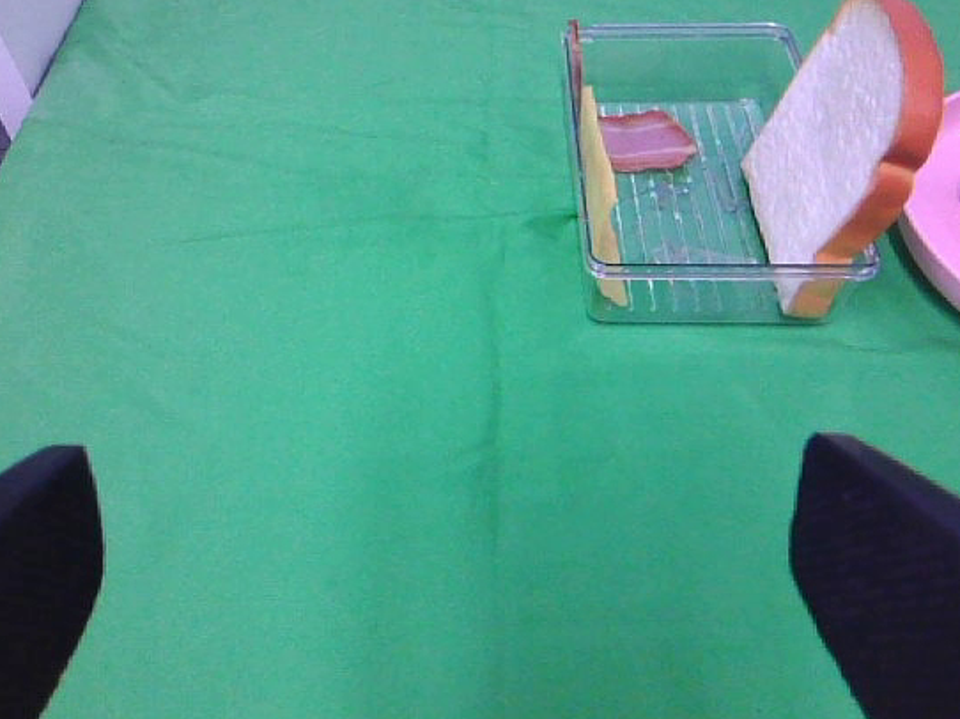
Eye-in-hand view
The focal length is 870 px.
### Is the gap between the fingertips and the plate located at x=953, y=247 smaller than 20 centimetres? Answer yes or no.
no

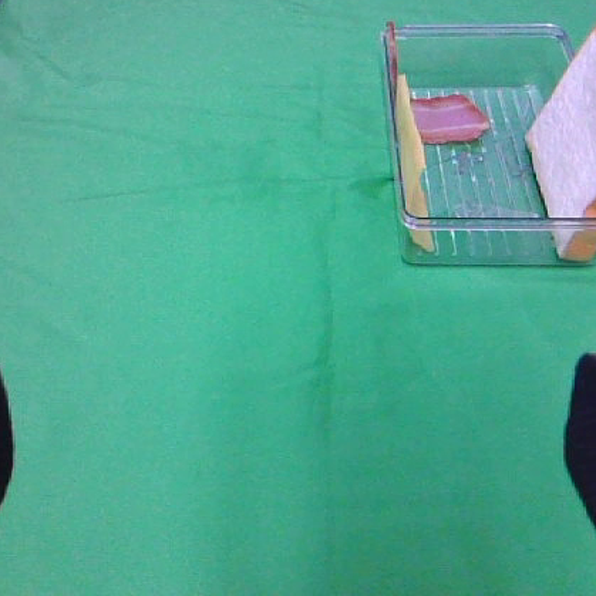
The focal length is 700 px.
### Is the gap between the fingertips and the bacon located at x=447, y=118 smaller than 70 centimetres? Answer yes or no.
yes

